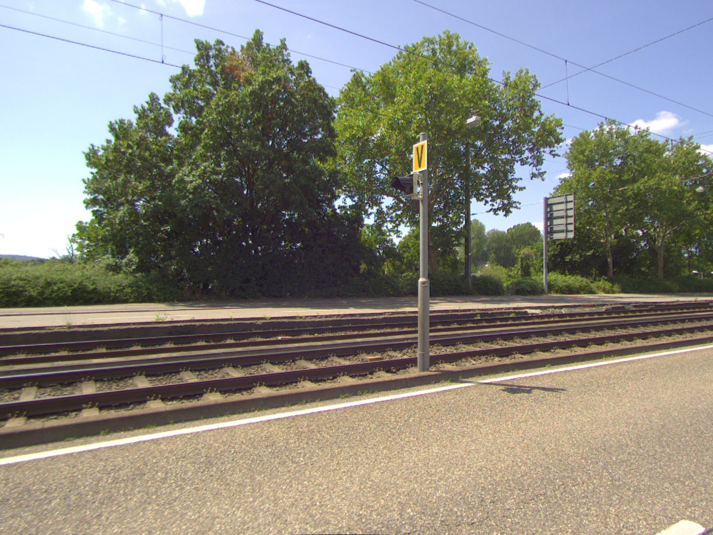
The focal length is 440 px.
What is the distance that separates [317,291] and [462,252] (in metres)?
12.5

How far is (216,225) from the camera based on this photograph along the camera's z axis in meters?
22.5

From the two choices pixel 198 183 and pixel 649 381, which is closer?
pixel 649 381

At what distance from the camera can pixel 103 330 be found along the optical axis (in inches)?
378

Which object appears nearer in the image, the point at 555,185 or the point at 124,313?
the point at 124,313

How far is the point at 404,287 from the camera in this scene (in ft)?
92.5

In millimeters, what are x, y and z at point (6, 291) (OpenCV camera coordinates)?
(-13851, 901, 16935)

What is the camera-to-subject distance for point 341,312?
50.9 ft

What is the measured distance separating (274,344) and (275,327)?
2.37 metres

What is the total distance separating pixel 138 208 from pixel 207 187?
432 cm

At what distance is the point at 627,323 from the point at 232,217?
17.7 m

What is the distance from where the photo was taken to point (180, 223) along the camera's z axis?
21.6 metres

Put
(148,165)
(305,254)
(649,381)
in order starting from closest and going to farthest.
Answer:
(649,381), (148,165), (305,254)

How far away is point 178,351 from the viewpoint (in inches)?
332

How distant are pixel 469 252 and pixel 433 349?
946 inches

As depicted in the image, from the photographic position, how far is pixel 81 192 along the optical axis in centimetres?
2352

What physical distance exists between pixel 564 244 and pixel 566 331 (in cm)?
3701

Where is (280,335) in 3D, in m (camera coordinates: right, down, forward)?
(-1.95, 1.65, 11.04)

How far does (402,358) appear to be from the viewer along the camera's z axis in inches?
337

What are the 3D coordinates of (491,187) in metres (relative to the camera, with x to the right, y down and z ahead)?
(8.09, -4.65, 26.72)

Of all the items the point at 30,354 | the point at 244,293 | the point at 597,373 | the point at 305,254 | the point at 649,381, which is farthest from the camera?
the point at 305,254

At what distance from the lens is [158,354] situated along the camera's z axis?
8.17 metres

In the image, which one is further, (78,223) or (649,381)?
(78,223)
